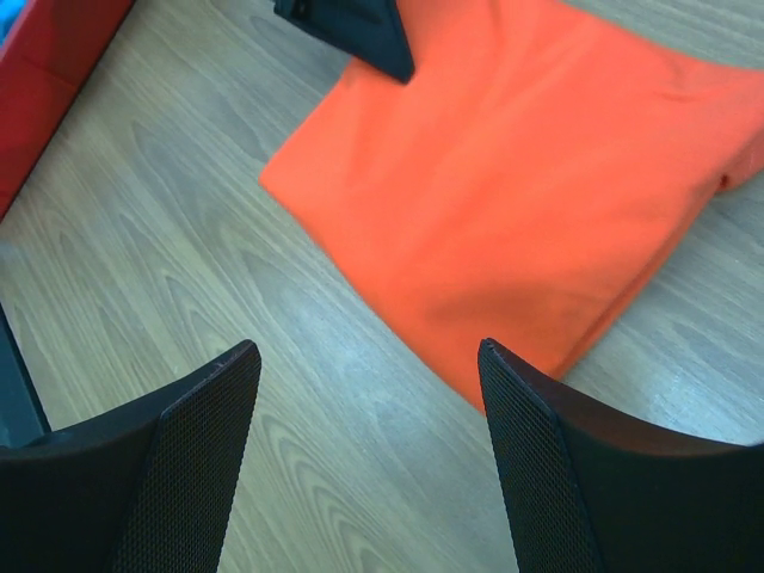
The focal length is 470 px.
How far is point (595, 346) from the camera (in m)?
0.24
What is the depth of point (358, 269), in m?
0.29
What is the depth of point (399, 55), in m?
0.29
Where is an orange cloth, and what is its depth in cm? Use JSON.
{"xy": [503, 196], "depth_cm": 25.4}
